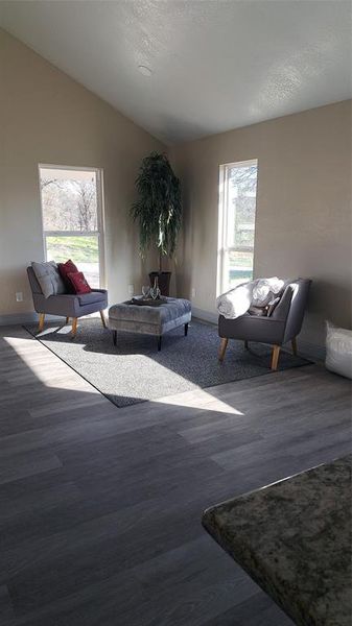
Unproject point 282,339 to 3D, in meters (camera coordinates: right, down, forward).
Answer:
(0.96, 0.24, 4.05)

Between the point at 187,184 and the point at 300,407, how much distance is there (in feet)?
13.0

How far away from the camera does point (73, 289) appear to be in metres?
5.27

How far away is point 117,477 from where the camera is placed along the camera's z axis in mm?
2410

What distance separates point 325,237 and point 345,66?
1.43 m

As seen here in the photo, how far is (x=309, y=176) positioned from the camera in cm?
439

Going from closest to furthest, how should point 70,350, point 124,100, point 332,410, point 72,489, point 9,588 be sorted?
1. point 9,588
2. point 72,489
3. point 332,410
4. point 70,350
5. point 124,100

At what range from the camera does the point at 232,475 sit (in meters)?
2.42

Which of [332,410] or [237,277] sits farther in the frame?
[237,277]

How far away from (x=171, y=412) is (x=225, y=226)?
317 centimetres

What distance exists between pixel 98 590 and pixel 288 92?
4147 mm

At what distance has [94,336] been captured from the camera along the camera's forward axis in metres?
5.18

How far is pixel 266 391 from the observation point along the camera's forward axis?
11.8 feet

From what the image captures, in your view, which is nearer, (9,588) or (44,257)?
(9,588)

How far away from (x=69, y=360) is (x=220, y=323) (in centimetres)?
149

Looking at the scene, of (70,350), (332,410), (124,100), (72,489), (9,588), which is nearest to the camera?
(9,588)

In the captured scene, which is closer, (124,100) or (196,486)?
(196,486)

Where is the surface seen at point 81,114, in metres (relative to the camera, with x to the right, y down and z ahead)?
(-1.21, -2.57, 5.80)

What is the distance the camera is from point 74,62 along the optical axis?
17.1 feet

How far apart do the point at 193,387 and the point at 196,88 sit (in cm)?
310

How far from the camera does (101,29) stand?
14.2ft

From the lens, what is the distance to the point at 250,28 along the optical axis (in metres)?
3.49

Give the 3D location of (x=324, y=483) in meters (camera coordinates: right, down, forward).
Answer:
(0.26, 0.29, 0.78)
